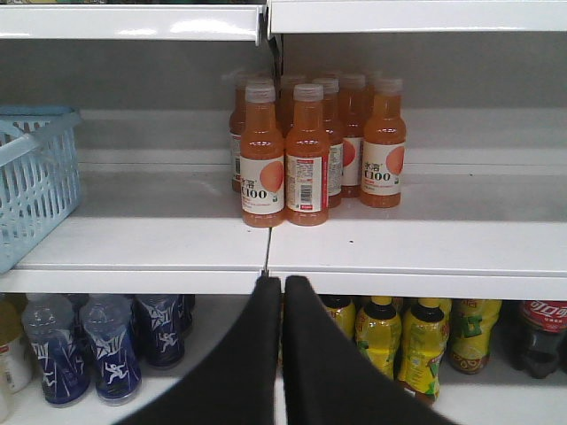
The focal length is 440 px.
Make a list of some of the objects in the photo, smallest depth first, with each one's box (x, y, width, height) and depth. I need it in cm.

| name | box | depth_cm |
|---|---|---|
| light blue plastic basket | [0, 106, 82, 167] | 58.2 |
| orange sauce bottle | [241, 84, 44, 144] | 59.5 |
| orange sauce bottle | [285, 84, 45, 142] | 59.8 |
| orange sauce bottle | [277, 74, 30, 63] | 63.1 |
| yellow bottle | [398, 298, 50, 106] | 64.1 |
| orange sauce bottle | [313, 78, 31, 130] | 64.2 |
| yellow bottle | [355, 297, 47, 83] | 65.0 |
| orange sauce bottle | [360, 79, 46, 129] | 65.7 |
| dark blue bottle | [22, 294, 67, 112] | 66.1 |
| dark blue bottle | [81, 294, 61, 112] | 66.4 |
| orange sauce bottle | [338, 73, 28, 124] | 69.0 |
| yellow bottle | [0, 297, 32, 96] | 70.2 |
| orange sauce bottle | [229, 73, 24, 120] | 71.0 |
| dark cola bottle | [512, 300, 55, 79] | 71.8 |
| yellow bottle | [449, 299, 52, 76] | 72.0 |
| dark blue bottle | [136, 295, 48, 73] | 76.5 |

